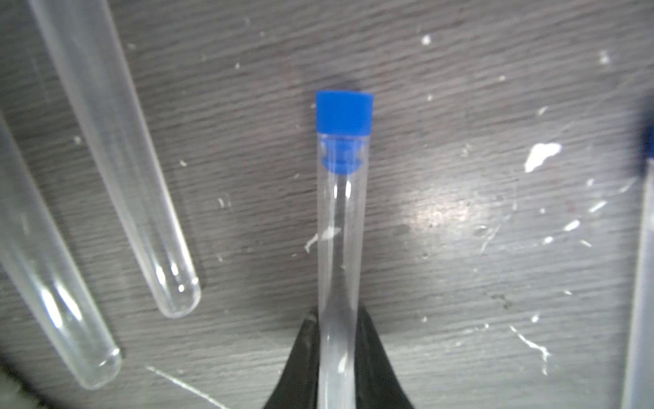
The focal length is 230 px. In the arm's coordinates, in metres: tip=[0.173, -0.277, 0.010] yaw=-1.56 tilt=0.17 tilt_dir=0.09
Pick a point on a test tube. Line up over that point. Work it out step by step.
Test tube: pixel (76, 23)
Where the gripper would land: (331, 327)
Gap right in the image ≈ -0.072 m
Gap up in the image ≈ 0.102 m
Image right, in the arm's axes = (cos(yaw), sin(yaw)) = (cos(-1.56), sin(-1.56)) = (0.011, -1.000)
Image up, in the arm's axes = (-sin(yaw), cos(yaw)) = (1.000, 0.011)
Move = gap right · image right + gap up · image up = -0.072 · (0.011, -1.000) + 0.102 · (1.000, 0.011) = (0.101, 0.073) m
Goal = tip + move = (0.173, -0.277) + (0.101, 0.073) = (0.274, -0.204) m
Length of the move = √(0.101² + 0.073²) = 0.125 m
Lined up before the move (within 0.02 m)? 0.125 ≥ 0.02, so no
